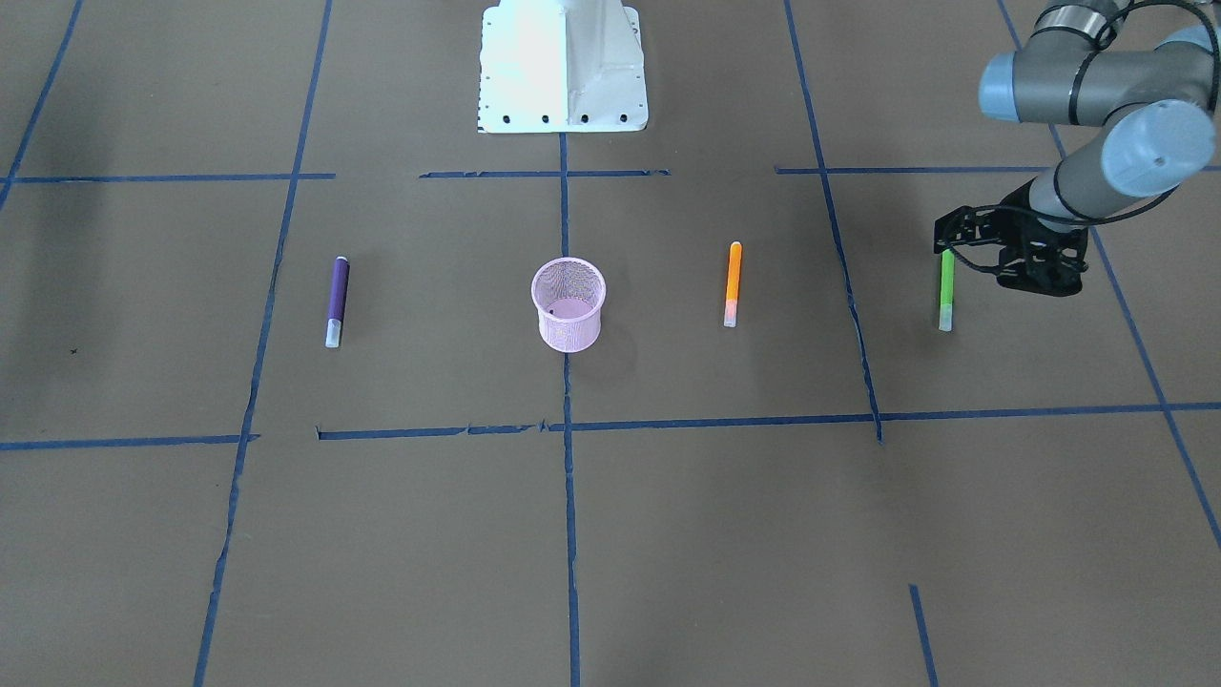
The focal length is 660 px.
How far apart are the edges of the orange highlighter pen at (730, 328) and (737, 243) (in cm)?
13.2
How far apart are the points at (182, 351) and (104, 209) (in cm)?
27.4
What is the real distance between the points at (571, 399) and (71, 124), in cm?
87.5
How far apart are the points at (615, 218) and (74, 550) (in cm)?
77.7
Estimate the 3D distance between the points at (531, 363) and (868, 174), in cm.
60.1
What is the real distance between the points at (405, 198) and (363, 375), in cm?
28.0
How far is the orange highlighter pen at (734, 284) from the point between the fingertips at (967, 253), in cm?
31.8
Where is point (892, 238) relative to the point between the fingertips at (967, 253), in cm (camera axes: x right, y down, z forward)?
-7.1, -3.3, 7.5
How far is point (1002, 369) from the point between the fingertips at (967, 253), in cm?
16.4
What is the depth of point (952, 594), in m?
0.775
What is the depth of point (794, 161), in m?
1.024
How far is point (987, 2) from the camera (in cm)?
119.6
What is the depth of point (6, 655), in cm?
70.4
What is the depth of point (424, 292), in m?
0.903
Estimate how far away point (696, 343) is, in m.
0.892
